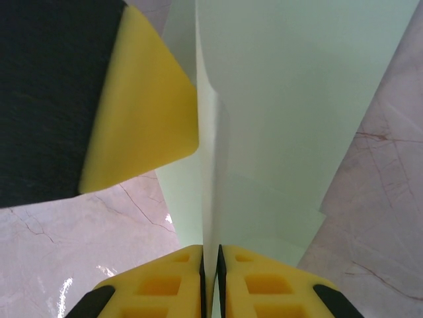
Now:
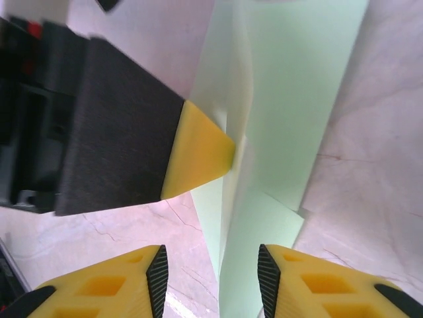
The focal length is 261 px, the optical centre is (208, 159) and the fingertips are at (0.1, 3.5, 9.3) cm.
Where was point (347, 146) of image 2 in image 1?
[398, 122]
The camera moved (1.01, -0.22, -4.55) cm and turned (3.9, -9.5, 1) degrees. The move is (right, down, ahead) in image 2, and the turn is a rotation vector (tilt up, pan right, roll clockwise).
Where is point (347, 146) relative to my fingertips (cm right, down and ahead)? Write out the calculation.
In image 1: (398, 122)
Lens distortion: small
With the camera's turn undone = (398, 122) rotated by (-3.9, 9.5, -1) degrees = (471, 132)
Disparity in x = 471 - 347 = 124 px
Pixels from centre = 471 - 208 = 263 px
Depth = (focal length × move right - pixels from centre × move ahead) / disparity = (261 × 1.01 - 263 × (-4.55)) / 124 = (263.61 - (-1196.65)) / 124 = 1460.26 / 124 = 11.8 cm
Right of the camera = (x - centre x) × depth / focal length = (347 - 208) × 11.8 / 261 = 6.3 cm
Down from the camera = (y - centre y) × depth / focal length = (146 - 159) × 11.8 / 261 = -0.6 cm
From the fingertips = (right, down, depth) - fingertips = (6.3, -0.6, 11.8) - (0.1, 3.5, 9.3) = (6.2, -4.1, 2.5) cm
Would the fingertips close on that exact spot? no
